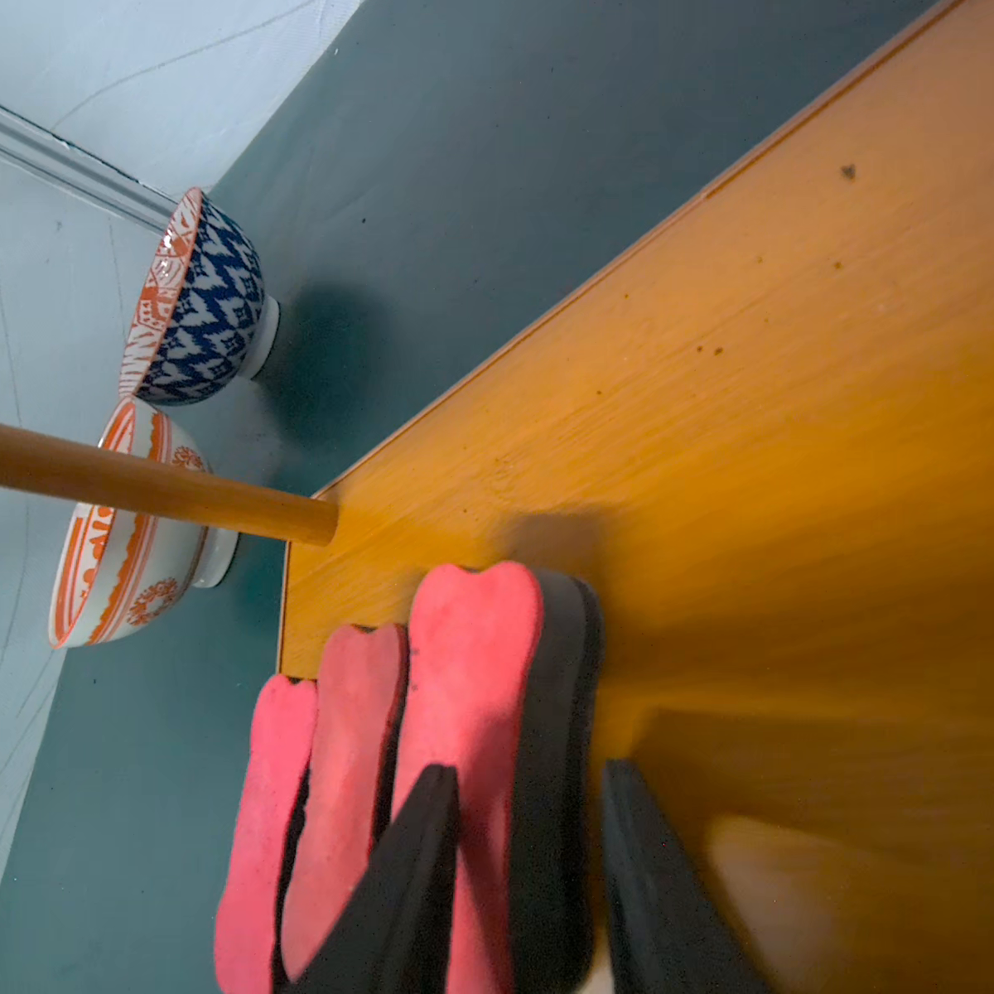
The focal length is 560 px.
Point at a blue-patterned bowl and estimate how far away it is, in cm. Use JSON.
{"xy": [204, 325], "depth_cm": 27.7}
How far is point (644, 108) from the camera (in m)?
0.158
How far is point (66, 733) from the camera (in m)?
0.432
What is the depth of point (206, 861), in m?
0.223
